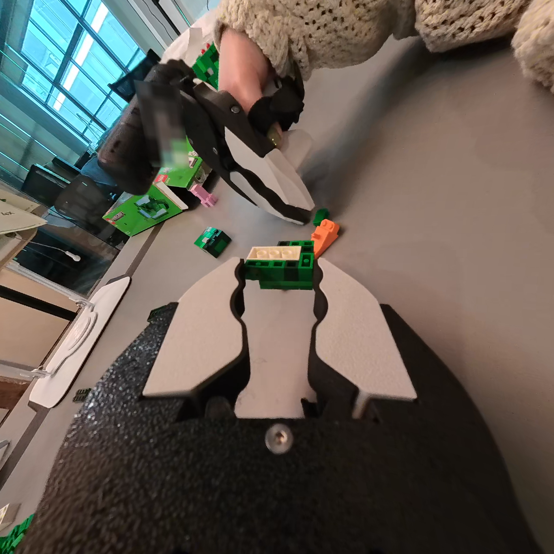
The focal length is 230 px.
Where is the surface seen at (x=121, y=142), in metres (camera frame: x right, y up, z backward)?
(-0.120, 0.103, -0.178)

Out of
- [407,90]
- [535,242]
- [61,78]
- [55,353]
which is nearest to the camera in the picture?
[535,242]

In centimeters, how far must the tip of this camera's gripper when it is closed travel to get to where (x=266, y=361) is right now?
7.7

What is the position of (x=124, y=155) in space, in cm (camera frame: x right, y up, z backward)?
(-11.7, 9.4, -17.9)

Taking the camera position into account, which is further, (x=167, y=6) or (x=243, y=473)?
(x=167, y=6)

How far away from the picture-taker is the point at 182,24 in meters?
3.23

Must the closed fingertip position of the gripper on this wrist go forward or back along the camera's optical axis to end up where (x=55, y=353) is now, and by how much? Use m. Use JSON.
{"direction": "forward", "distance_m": 0.322}

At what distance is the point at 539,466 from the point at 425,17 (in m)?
0.31

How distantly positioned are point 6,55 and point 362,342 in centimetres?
650.5

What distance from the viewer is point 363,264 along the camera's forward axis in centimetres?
16.8

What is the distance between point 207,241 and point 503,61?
12.79 inches

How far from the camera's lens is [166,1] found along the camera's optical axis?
3083 millimetres

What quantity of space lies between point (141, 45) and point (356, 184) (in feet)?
15.94

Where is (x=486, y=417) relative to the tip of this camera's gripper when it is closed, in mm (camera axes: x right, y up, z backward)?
(85, -67, 49)

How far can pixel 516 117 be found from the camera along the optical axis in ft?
0.52

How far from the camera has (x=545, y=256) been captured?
111 millimetres

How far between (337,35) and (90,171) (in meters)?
4.09

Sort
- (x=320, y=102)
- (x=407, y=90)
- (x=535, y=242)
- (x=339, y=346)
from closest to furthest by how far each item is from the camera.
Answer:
(x=339, y=346) → (x=535, y=242) → (x=407, y=90) → (x=320, y=102)

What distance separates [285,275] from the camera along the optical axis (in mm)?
134

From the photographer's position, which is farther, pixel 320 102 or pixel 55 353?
pixel 55 353

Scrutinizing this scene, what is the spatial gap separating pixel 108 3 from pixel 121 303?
15.704ft

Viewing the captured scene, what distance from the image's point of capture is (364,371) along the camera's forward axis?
68 millimetres

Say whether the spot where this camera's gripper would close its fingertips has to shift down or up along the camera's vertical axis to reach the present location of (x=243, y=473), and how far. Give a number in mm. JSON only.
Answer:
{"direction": "down", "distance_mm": 47}

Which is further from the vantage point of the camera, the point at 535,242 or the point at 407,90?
the point at 407,90

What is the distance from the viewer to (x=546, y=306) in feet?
0.34

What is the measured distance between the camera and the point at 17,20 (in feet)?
10.93

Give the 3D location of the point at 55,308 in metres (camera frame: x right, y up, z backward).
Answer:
(-1.180, -0.169, -1.240)
